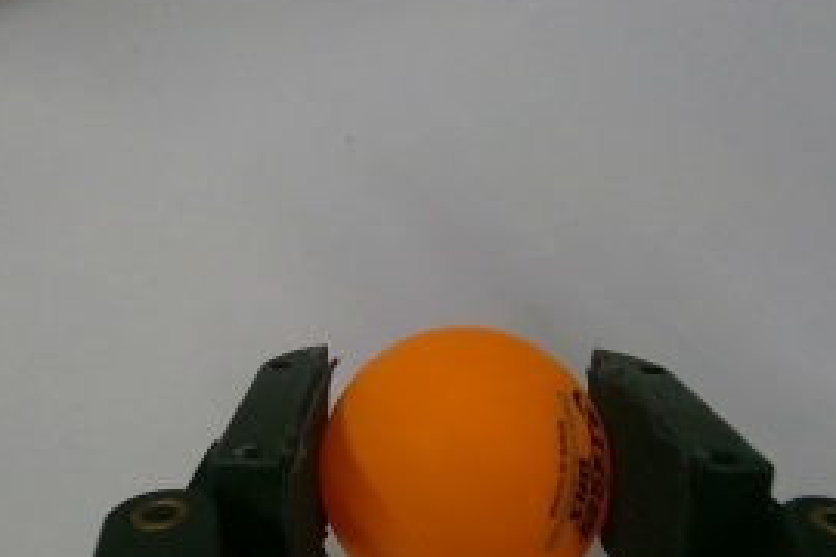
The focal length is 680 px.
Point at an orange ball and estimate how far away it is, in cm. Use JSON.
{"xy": [462, 450], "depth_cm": 6.9}
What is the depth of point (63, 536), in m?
0.146
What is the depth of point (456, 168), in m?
0.191
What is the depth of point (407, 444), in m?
0.070
